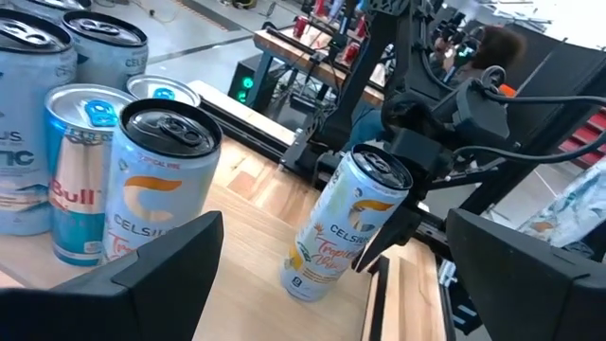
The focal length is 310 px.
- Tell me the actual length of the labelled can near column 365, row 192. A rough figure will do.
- 16 cm.
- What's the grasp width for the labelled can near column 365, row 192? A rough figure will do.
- 5 cm.
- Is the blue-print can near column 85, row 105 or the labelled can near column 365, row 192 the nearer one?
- The blue-print can.
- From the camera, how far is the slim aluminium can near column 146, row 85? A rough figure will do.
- 23 cm.
